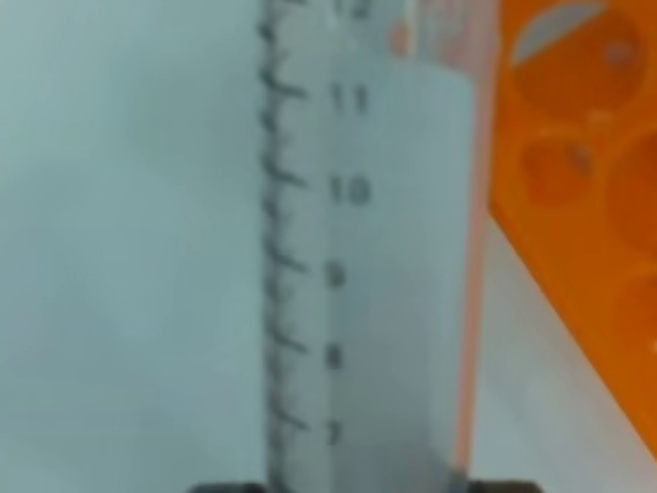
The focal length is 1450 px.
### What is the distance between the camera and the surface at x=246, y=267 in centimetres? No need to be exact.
35 cm from the camera.

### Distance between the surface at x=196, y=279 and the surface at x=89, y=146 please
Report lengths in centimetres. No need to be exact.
Around 5 cm, point to point.

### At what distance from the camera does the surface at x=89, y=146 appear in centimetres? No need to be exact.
Approximately 37 cm.

